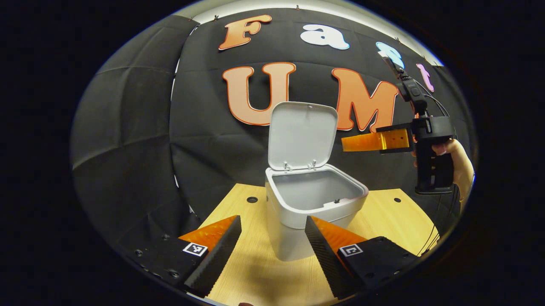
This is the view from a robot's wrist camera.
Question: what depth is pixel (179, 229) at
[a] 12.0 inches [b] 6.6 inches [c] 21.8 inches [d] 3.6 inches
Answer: [c] 21.8 inches

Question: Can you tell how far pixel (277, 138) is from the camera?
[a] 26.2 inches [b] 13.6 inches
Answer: [b] 13.6 inches

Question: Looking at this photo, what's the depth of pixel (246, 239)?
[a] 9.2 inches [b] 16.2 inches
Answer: [b] 16.2 inches

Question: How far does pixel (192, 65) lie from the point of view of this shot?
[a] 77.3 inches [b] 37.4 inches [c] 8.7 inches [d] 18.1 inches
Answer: [d] 18.1 inches

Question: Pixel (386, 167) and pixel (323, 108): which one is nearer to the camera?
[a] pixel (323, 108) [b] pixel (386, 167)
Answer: [a] pixel (323, 108)

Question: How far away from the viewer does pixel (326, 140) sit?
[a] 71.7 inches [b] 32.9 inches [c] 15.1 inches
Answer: [c] 15.1 inches

